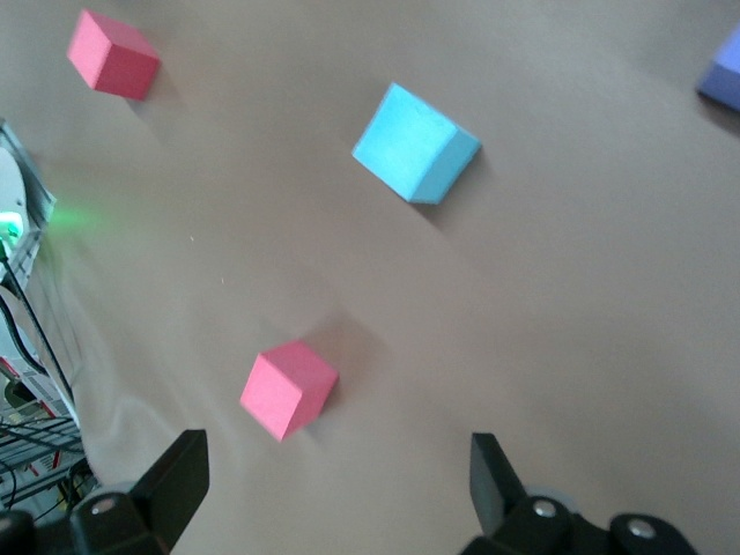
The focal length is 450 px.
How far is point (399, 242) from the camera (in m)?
0.396
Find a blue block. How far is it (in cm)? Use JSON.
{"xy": [412, 147], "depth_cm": 31.6}
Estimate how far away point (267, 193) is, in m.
0.464
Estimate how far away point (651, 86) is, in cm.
29.1
